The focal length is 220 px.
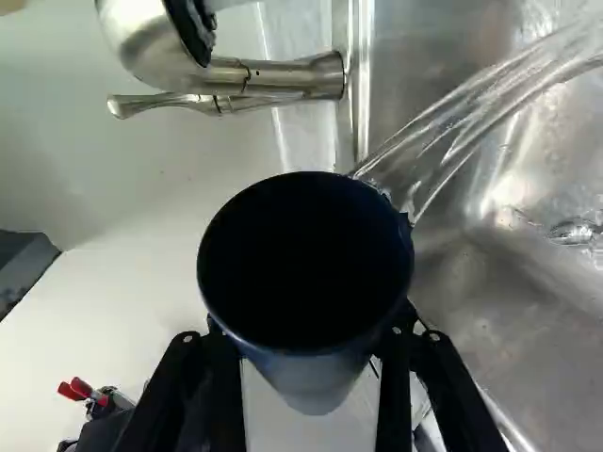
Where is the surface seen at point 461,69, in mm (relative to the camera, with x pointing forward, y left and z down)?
(268, -184, -203)

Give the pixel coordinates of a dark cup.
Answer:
(316, 386)

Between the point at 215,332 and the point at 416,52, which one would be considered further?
the point at 416,52

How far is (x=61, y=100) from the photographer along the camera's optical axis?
11.63 inches

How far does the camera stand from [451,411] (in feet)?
0.301

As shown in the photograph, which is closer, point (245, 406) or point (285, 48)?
point (285, 48)

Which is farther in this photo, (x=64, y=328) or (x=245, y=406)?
(x=64, y=328)

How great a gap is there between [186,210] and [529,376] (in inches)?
21.15

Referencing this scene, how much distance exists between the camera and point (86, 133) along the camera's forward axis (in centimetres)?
32.4

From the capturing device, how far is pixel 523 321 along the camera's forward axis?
9.78 inches

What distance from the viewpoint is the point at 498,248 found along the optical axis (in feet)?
1.085

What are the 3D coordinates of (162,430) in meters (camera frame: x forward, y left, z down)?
(0.085, 0.057, 0.076)

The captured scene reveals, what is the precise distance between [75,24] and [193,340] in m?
0.421

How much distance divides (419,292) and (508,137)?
245mm

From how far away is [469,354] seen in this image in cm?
24.9

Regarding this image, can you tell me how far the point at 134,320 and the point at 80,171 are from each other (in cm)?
35.2

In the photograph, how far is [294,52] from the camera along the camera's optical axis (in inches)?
12.92

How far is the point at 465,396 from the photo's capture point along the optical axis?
91 millimetres
